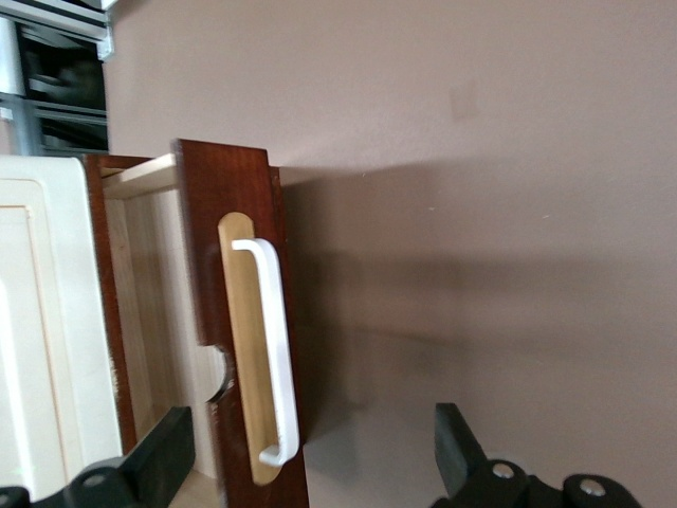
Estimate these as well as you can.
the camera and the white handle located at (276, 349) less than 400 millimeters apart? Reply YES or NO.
YES.
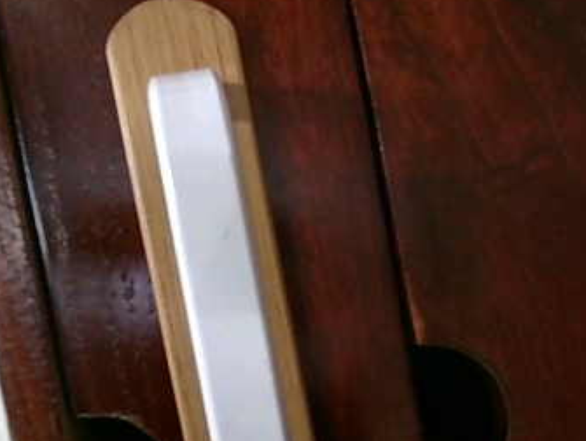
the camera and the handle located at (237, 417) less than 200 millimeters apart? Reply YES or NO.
YES.
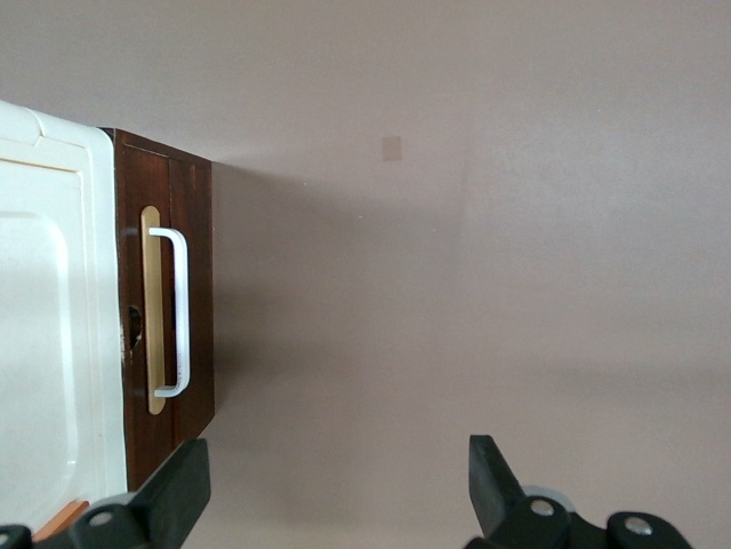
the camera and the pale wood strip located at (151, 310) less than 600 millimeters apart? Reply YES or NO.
YES.
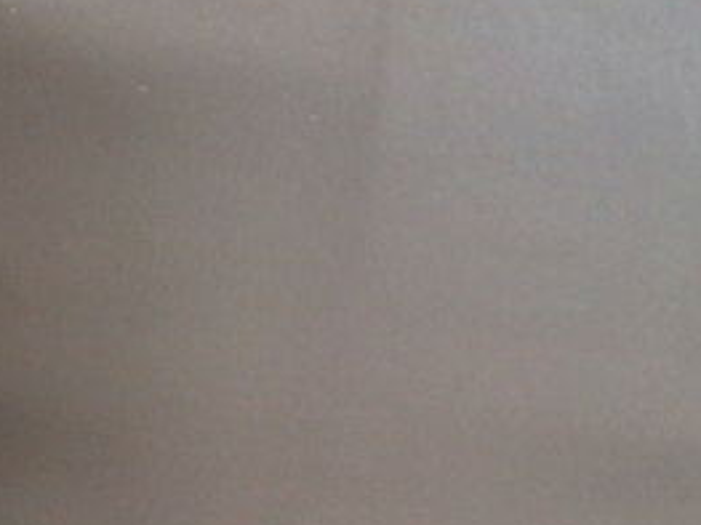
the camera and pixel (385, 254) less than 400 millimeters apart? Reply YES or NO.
NO.
